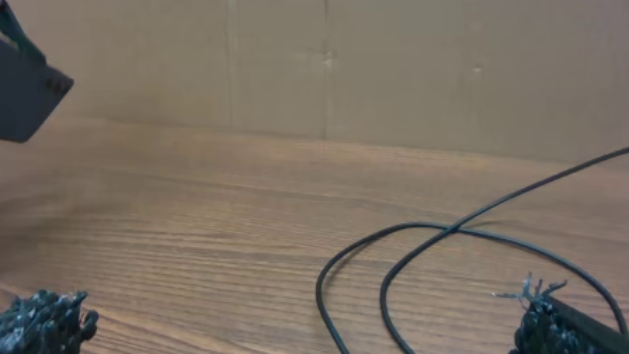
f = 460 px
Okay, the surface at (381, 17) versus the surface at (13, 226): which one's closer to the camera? the surface at (13, 226)
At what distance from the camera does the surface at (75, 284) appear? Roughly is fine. 16 inches
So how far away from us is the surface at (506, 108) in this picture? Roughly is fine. 22 inches
